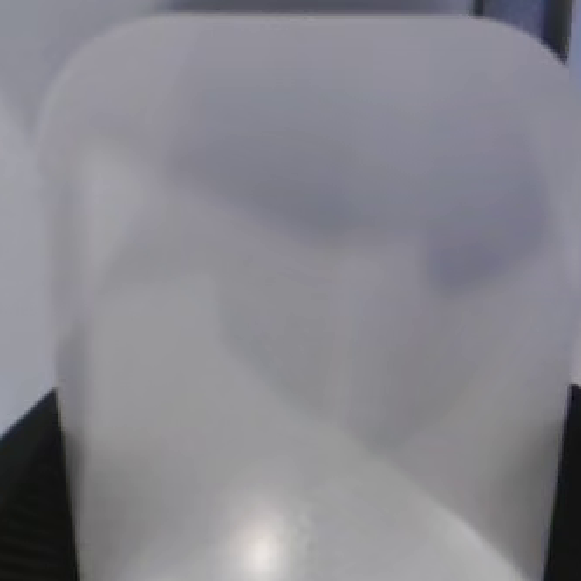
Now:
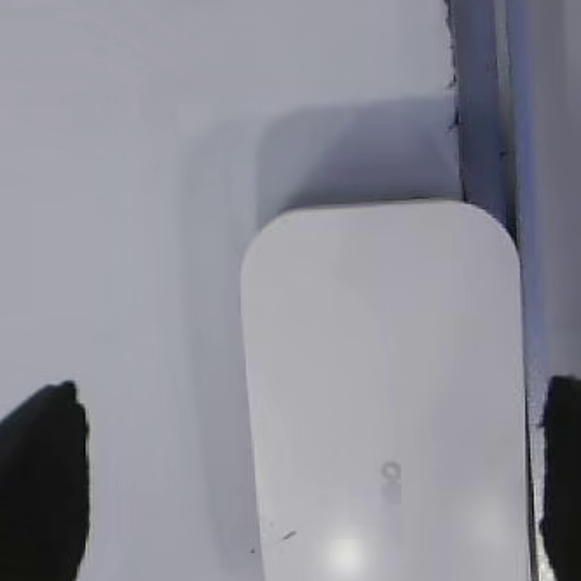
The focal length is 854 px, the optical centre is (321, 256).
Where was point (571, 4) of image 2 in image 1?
out of view
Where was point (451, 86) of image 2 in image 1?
out of view
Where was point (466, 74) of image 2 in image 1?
out of view
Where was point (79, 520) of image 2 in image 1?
on the gripper
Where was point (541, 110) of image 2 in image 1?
out of view
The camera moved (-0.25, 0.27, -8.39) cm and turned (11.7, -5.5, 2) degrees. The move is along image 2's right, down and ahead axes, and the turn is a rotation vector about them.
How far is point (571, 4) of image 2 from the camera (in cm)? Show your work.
Match in image 1: out of view, so can't triangulate
Estimated depth ≈ 20.4 cm
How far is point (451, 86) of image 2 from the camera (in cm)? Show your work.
Match in image 1: out of view, so can't triangulate
Estimated depth ≈ 20.4 cm
